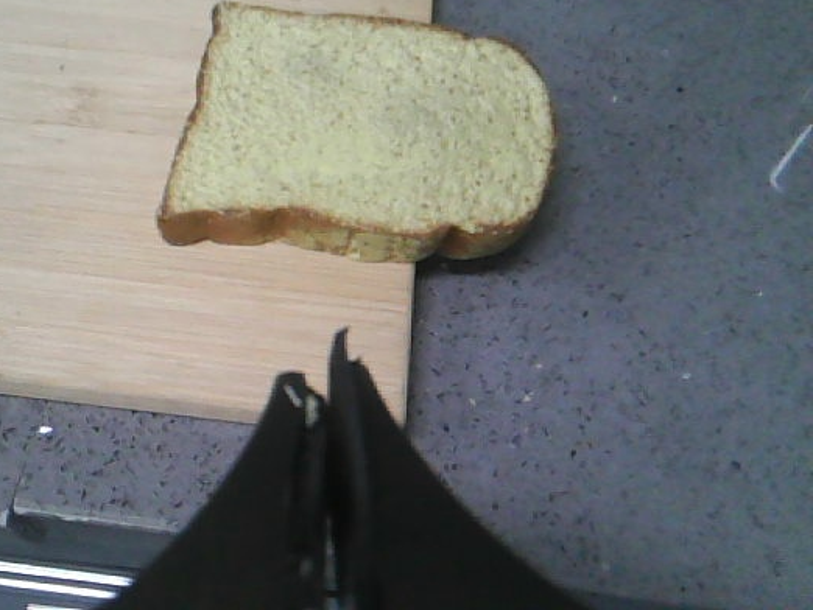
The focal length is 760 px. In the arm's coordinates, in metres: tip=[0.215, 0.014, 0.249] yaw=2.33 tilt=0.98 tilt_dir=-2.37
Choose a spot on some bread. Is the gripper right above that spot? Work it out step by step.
Bread: at (357, 136)
Going straight down, the gripper lands at: (337, 598)
Offset right in the image ≈ 0.012 m
Offset up in the image ≈ 0.155 m
Image right, in the arm's axes = (cos(yaw), sin(yaw)) = (cos(2.33), sin(2.33)) = (-0.688, 0.725)
Image up, in the arm's axes = (-sin(yaw), cos(yaw)) = (-0.725, -0.688)
Move = offset right * image right + offset up * image up = 0.012 * (-0.688, 0.725) + 0.155 * (-0.725, -0.688) = (-0.121, -0.098) m
New position = tip + move = (0.215, 0.014) + (-0.121, -0.098) = (0.094, -0.084) m
Distance to move = sqrt((-0.121)^2 + (-0.098)^2) = 0.156 m
Lined up (within 0.02 m)? 0.156 >= 0.02, so no
